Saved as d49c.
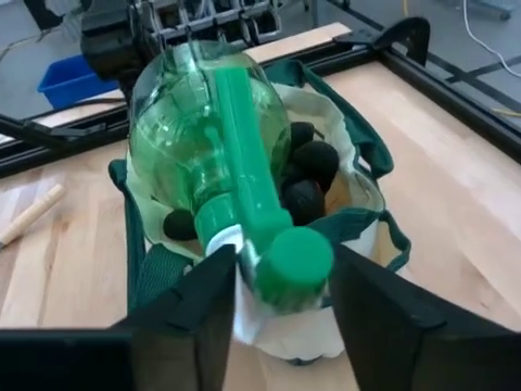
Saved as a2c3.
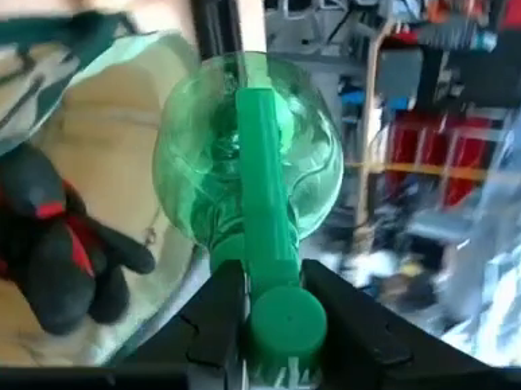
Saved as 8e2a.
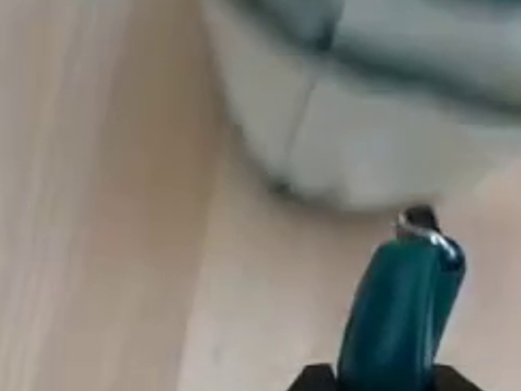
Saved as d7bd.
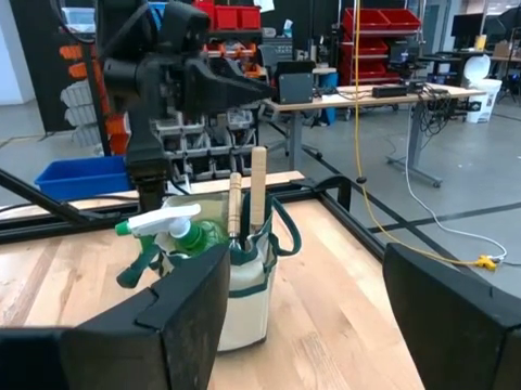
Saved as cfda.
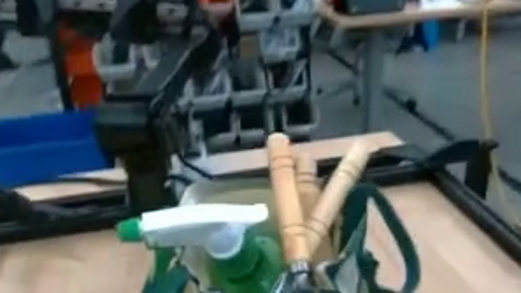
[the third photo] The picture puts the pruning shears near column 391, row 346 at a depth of 9 centimetres.
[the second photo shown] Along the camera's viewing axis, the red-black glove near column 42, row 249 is 18 centimetres out.
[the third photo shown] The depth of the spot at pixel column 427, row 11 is 17 centimetres.
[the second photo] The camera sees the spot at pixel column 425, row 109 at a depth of 502 centimetres.
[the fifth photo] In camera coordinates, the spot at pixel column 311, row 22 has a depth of 232 centimetres.
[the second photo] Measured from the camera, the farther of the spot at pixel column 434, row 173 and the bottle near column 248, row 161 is the spot at pixel column 434, row 173.
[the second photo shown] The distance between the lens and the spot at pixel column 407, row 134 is 515 centimetres.
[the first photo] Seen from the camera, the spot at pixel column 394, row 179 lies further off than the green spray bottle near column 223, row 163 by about 24 centimetres.
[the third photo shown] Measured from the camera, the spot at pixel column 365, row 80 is 19 centimetres away.
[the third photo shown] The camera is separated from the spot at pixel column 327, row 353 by 26 centimetres.
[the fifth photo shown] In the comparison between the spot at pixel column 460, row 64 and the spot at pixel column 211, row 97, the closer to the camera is the spot at pixel column 211, row 97.
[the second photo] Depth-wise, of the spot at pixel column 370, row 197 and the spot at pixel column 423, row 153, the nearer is the spot at pixel column 370, row 197.
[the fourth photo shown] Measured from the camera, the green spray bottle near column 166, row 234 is 42 centimetres away.
